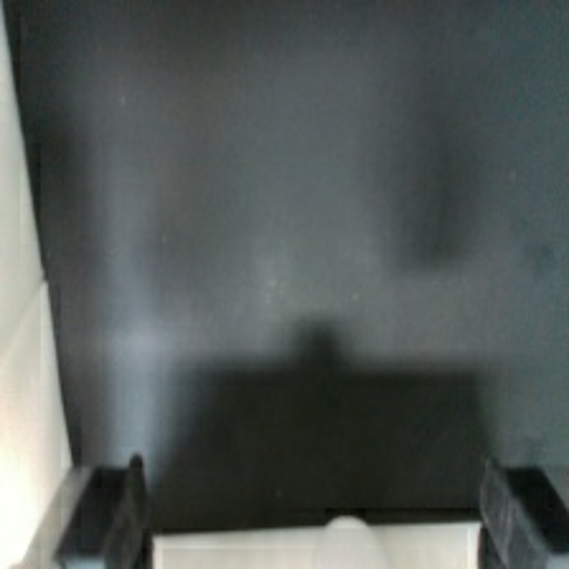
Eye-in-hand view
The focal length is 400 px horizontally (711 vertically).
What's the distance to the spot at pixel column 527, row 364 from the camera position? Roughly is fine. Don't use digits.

Four inches.

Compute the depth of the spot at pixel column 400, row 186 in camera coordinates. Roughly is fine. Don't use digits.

Four inches.

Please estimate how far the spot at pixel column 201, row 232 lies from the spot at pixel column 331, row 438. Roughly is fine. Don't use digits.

Two inches.

